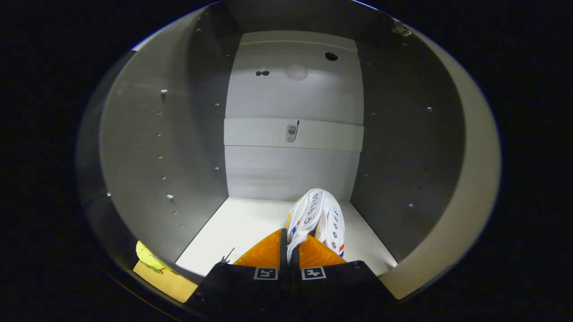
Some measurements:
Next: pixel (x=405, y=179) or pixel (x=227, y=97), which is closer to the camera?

Pixel (x=405, y=179).

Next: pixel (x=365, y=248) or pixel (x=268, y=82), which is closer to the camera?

Pixel (x=365, y=248).

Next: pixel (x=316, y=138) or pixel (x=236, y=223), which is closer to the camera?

Pixel (x=236, y=223).

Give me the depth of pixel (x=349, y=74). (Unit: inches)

11.2 in.

